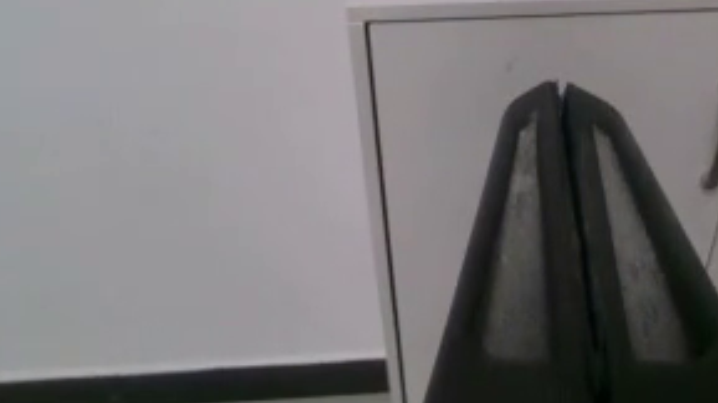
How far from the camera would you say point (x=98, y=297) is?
Depth: 100.5 centimetres.

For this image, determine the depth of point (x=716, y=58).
Its depth is about 45.2 centimetres.

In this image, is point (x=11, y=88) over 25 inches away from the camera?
Yes

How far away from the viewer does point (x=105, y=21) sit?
It's 75.5 centimetres away.

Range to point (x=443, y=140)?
Roughly 49.3 centimetres from the viewpoint.

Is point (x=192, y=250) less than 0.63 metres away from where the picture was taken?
No

